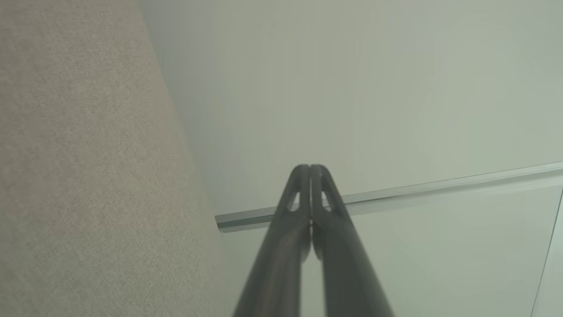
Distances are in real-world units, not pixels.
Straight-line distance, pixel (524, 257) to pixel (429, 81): 0.734m.
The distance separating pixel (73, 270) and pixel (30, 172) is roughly 0.069m.
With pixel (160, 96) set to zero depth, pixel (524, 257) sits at 0.507m.
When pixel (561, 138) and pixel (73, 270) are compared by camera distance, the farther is pixel (561, 138).
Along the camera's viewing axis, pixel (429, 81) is 0.662m out.
